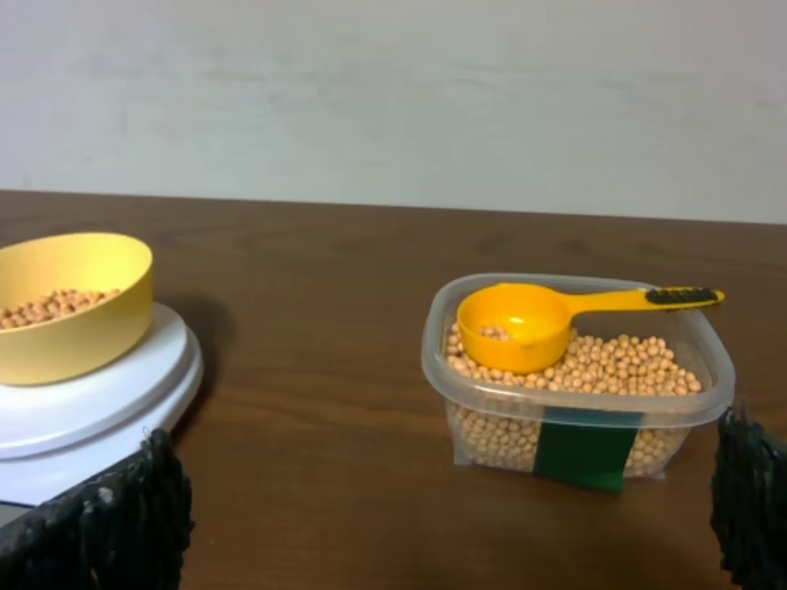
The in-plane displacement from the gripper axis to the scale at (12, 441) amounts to 21 centimetres to the left and 11 centimetres down.
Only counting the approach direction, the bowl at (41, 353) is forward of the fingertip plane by 16 centimetres.
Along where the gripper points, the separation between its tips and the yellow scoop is 22 centimetres.
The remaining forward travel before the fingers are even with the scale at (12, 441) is 14 centimetres.
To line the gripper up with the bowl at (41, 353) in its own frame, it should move 21 centimetres to the left and 7 centimetres down.
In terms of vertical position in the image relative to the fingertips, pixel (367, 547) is further down.
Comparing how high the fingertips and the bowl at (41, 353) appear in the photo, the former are lower.
